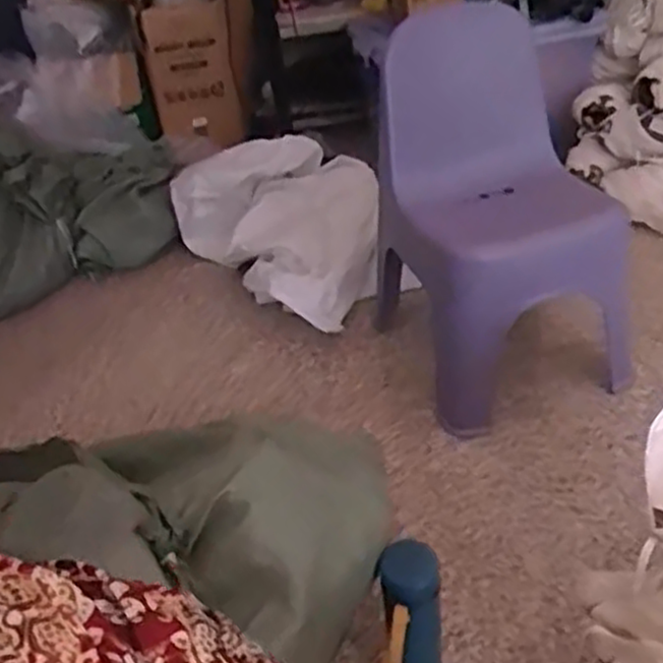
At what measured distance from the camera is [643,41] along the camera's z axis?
165.5cm

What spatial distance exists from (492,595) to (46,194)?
107.1 cm

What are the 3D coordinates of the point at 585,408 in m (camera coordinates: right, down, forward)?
(0.416, 0.126, 1.258)

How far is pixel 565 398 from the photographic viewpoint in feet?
4.199

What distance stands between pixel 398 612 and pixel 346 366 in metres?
0.590

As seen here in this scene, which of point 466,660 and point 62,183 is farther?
point 62,183

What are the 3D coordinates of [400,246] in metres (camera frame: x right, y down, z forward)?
(0.115, -0.142, 1.280)

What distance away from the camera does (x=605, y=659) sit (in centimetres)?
76.3

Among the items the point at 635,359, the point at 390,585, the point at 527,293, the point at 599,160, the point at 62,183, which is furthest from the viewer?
the point at 599,160

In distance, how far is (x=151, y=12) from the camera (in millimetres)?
1555

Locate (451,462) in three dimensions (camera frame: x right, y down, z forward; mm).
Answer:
(184, 199, 1175)

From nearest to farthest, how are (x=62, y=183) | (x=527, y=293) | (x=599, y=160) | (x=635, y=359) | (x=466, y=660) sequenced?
(x=466, y=660)
(x=527, y=293)
(x=635, y=359)
(x=62, y=183)
(x=599, y=160)

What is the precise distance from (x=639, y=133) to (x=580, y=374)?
62.4cm

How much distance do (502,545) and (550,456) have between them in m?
0.191

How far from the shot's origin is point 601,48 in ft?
5.645

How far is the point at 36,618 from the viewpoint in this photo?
0.245 meters

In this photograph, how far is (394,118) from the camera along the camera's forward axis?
115.3cm

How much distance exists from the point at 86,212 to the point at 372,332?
64.8 centimetres

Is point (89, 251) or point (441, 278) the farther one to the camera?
point (89, 251)

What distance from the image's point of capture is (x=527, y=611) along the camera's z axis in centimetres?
97.8

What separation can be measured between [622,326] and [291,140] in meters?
0.730

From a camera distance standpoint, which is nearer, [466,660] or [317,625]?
[317,625]

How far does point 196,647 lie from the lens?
0.883 ft
